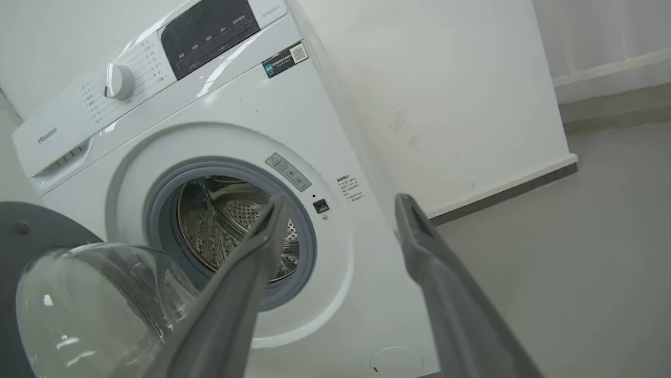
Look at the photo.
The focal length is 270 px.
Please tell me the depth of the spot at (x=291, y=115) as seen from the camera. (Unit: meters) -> 0.411 meters
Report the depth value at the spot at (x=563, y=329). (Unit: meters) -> 0.566 meters
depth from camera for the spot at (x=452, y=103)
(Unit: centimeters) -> 93.1 centimeters
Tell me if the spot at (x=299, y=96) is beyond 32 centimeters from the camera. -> yes
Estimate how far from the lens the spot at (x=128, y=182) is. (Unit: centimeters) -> 50.4 centimeters
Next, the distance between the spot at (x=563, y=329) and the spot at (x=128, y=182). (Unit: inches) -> 37.1 inches
